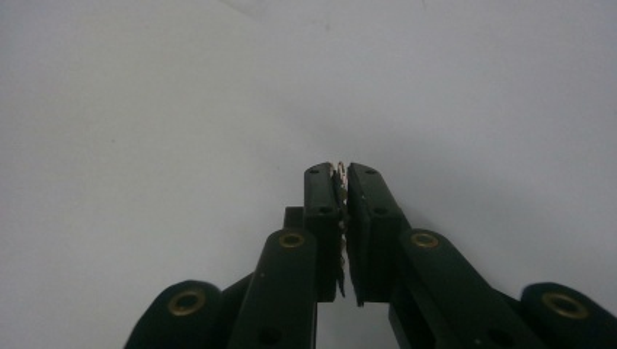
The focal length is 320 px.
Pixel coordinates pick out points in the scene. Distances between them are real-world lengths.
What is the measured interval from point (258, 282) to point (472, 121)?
0.447 ft

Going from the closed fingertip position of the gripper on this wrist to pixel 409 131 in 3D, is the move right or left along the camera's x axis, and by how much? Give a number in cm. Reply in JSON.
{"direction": "right", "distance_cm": 4.0}

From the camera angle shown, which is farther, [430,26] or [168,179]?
[430,26]

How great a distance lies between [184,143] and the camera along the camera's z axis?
0.162m

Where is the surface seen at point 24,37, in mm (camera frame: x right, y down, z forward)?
(-193, -93, 214)

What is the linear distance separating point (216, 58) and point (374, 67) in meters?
0.093

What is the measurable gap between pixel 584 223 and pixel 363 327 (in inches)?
3.87

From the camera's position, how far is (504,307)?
5.2 centimetres

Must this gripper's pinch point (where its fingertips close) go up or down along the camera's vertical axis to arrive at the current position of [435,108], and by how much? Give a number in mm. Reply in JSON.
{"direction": "up", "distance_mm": 39}

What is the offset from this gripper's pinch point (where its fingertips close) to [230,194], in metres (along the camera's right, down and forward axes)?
(-0.045, 0.003, 0.035)

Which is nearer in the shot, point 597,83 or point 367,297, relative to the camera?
point 367,297

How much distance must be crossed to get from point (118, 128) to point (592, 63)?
0.821 ft

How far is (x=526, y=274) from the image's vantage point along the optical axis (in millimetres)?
120

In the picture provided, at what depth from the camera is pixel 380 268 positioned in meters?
0.076

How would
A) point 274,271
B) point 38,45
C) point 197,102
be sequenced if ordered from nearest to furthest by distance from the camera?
point 274,271
point 197,102
point 38,45

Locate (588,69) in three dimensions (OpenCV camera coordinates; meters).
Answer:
(0.142, -0.053, 0.159)

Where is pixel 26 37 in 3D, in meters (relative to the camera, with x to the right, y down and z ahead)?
(-0.191, -0.093, 0.214)

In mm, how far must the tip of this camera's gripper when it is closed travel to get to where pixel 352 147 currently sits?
46

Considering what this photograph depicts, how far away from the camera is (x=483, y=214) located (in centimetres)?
13.2

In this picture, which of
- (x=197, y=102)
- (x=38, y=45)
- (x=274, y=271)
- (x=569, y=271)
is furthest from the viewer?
(x=38, y=45)

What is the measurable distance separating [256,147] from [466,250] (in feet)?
0.340

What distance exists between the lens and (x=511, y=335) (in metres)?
0.047

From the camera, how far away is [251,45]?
7.45 inches

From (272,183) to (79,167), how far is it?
103 millimetres

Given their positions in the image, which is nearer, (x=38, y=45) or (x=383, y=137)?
(x=383, y=137)

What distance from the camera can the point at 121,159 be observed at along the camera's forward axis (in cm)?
16.2

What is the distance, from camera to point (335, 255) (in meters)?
0.079
